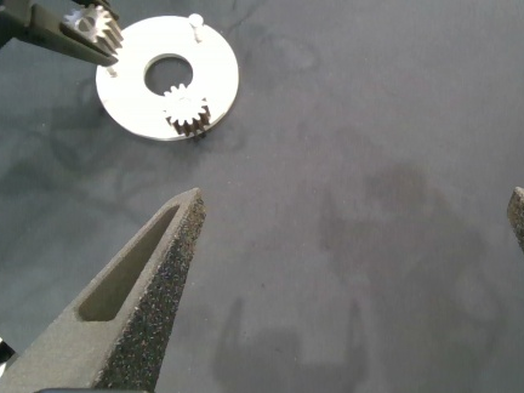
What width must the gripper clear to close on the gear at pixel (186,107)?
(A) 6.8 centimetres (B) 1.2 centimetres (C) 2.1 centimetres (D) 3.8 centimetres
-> D
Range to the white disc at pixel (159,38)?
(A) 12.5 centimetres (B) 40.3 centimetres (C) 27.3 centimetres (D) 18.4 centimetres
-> B
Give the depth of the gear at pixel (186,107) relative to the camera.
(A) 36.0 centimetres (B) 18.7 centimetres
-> A
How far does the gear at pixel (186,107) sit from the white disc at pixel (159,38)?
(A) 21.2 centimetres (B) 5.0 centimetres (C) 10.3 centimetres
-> C
